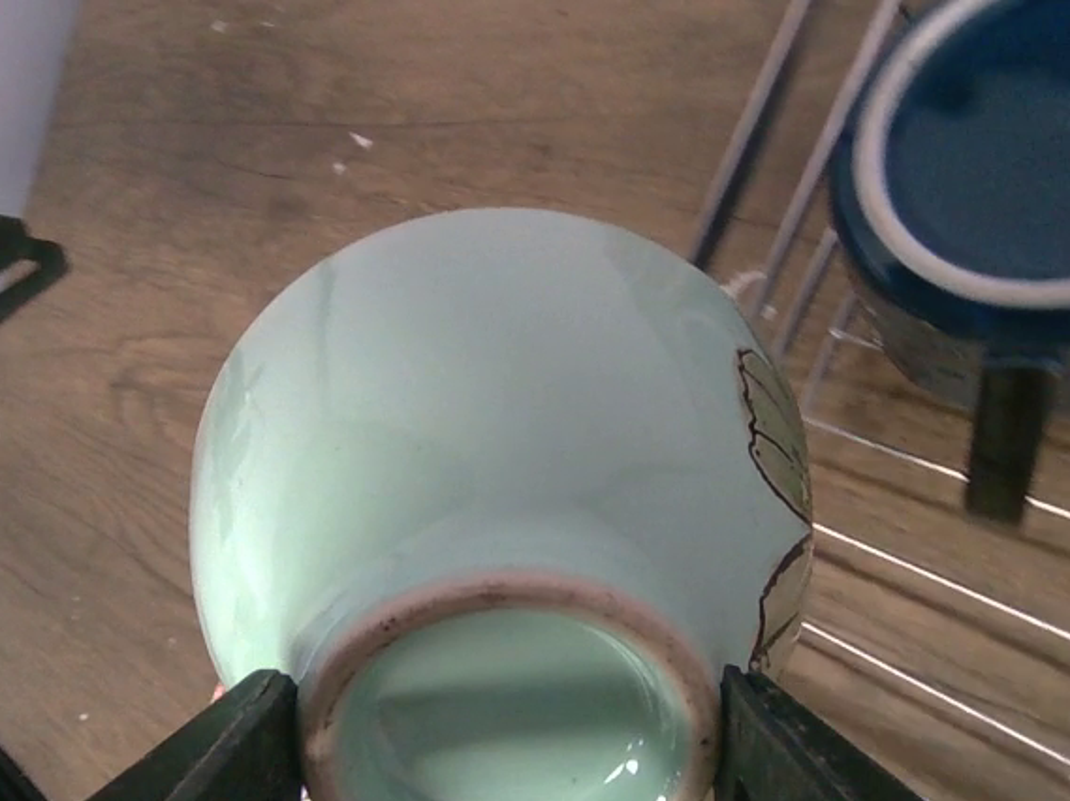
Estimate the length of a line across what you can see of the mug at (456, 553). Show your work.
Actual span ≈ 9.2 cm
Edges: (192, 553), (809, 553)
Span in the image = 809 - 192 = 617 px
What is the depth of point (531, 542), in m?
0.085
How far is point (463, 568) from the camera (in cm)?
8.2
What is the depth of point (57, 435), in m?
0.544
